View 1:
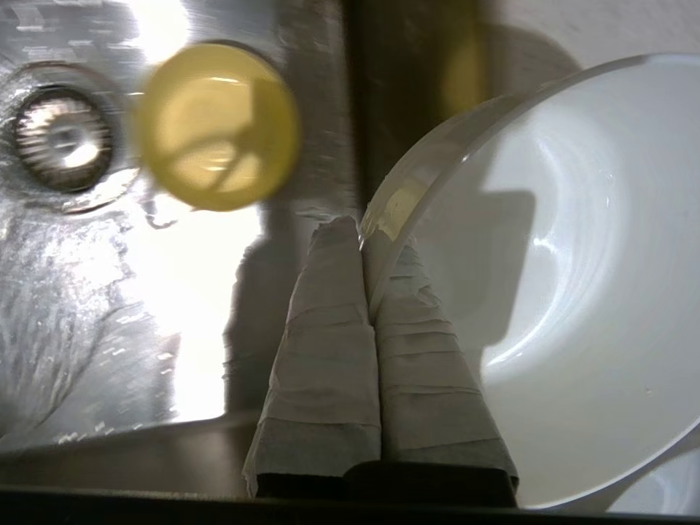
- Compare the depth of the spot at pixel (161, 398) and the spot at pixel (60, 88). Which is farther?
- My answer is the spot at pixel (161, 398).
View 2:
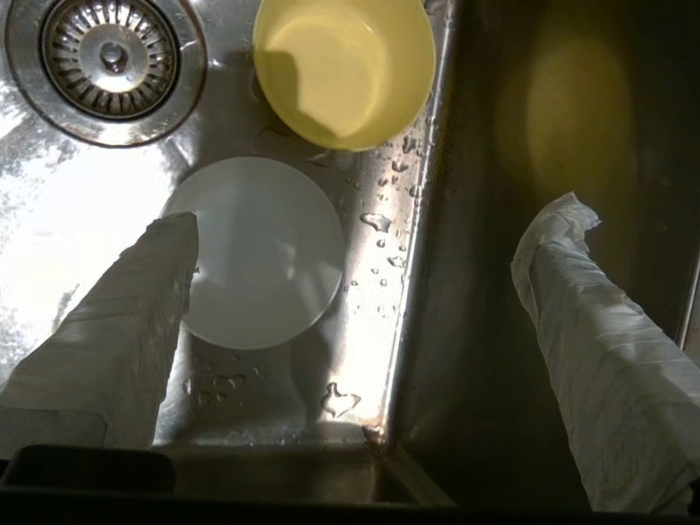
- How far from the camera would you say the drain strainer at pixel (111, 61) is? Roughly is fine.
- Around 29 cm.
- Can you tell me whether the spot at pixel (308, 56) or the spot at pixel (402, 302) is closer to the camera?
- Pretty sure it's the spot at pixel (308, 56).
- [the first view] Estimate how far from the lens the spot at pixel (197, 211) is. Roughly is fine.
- Close to 40 cm.
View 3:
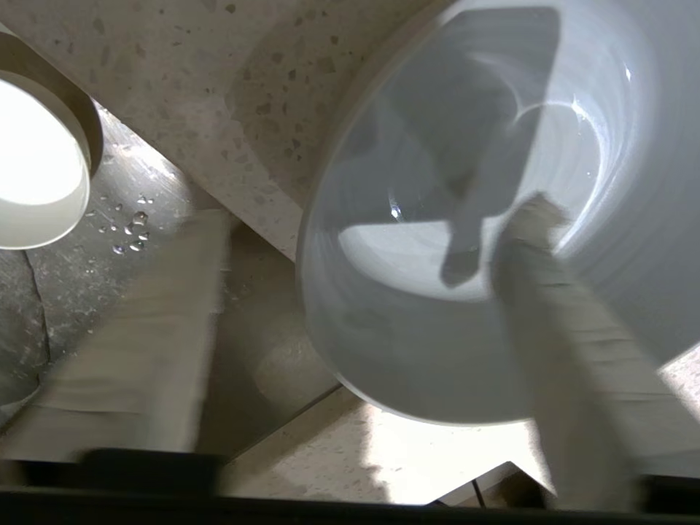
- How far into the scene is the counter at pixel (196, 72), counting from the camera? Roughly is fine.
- Roughly 12 cm from the viewpoint.
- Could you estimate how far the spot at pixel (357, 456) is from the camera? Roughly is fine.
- Close to 23 cm.
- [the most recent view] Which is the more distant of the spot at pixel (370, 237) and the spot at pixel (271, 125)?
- The spot at pixel (370, 237), by depth.
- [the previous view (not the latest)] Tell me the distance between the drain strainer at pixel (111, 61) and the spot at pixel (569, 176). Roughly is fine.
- 29 cm
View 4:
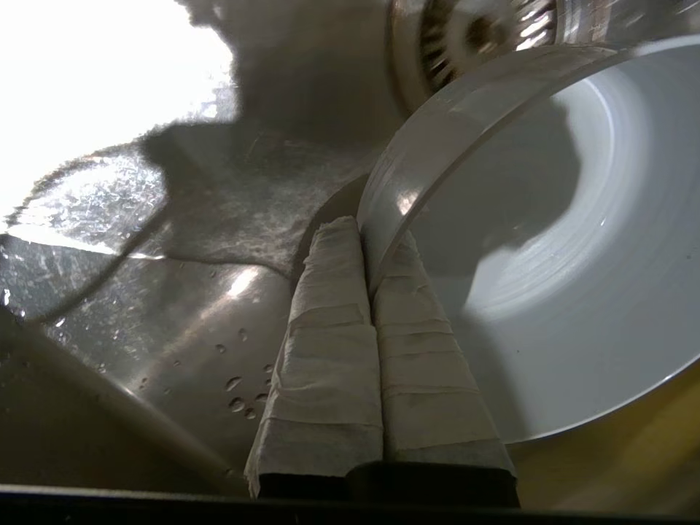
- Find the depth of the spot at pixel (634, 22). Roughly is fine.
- The depth is 27 cm.
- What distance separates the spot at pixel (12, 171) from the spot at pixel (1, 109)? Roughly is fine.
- Straight line: 3 cm.
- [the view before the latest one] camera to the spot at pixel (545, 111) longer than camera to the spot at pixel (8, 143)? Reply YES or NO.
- NO.
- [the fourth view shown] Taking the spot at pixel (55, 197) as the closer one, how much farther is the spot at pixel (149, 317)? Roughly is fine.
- 4 cm, approximately.
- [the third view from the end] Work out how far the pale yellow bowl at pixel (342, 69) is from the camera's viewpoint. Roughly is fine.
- The camera is 34 cm from the pale yellow bowl at pixel (342, 69).
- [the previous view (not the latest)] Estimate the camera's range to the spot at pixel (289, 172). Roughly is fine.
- The camera is 14 cm from the spot at pixel (289, 172).
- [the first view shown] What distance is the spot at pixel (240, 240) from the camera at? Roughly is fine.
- It's 41 cm away.
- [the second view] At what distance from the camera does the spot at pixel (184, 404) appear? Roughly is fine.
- Depth: 34 cm.
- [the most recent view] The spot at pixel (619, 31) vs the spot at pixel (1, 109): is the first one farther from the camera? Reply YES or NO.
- YES.
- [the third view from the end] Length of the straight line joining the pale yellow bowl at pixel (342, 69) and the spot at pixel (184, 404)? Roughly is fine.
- 27 cm
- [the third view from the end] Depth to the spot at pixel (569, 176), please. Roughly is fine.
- I'd estimate 26 cm.
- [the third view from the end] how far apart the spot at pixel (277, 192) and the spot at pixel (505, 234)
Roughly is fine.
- The distance is about 16 cm.
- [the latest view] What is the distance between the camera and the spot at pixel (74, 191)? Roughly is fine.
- About 22 cm from the camera.
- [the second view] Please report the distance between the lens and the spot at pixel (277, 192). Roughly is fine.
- I'd say 34 cm.
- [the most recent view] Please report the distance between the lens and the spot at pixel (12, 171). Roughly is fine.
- Estimated at 21 cm.
